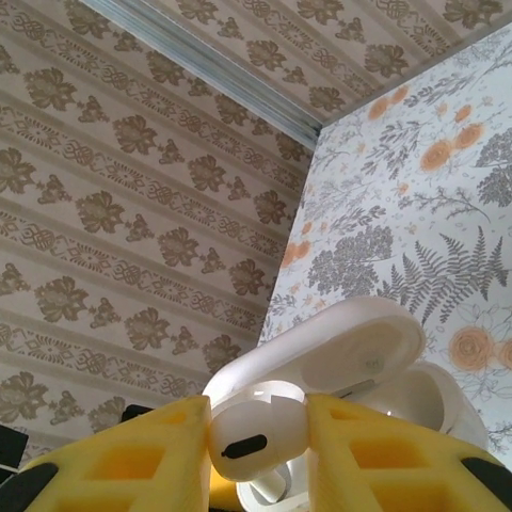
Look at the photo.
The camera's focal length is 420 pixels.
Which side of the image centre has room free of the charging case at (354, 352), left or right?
left
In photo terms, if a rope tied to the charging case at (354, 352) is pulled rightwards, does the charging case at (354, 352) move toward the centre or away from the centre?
away from the centre
